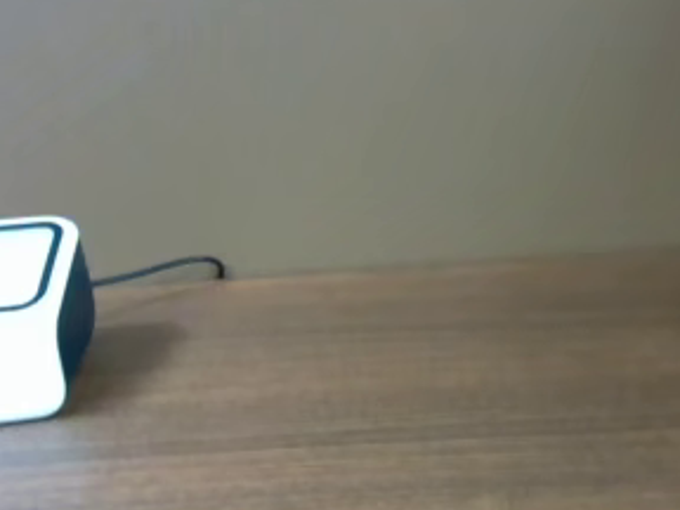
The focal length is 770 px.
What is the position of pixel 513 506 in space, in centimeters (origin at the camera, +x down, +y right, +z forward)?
(12.1, 8.4, 35.4)

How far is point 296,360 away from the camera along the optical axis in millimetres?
506

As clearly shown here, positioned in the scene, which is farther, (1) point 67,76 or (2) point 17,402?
(1) point 67,76

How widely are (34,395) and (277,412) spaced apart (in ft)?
0.463

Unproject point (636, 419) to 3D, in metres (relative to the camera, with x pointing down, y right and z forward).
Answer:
(0.091, 0.165, 0.405)

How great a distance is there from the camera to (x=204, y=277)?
0.646 meters

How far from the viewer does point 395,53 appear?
56.7cm

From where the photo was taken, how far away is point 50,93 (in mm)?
594

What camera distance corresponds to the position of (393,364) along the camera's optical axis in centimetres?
48.9

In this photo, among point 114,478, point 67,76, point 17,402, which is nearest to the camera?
point 114,478

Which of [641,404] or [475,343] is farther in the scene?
[475,343]

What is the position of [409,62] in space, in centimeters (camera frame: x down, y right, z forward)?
(-14.1, 5.3, 56.9)

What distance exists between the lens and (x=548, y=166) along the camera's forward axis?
1.947ft

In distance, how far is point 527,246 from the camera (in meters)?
0.621

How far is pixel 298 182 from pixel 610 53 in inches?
10.08

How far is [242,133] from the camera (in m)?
0.598

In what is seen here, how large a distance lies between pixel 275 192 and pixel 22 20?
0.682 ft

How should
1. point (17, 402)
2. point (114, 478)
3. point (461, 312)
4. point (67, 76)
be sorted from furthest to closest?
point (67, 76) → point (461, 312) → point (17, 402) → point (114, 478)

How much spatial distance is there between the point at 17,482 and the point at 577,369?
321mm

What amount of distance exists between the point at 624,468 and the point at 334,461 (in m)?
0.151

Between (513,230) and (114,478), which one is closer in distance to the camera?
(114,478)

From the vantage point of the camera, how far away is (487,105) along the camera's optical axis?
57.8cm

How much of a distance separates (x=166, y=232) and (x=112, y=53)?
13.9 centimetres
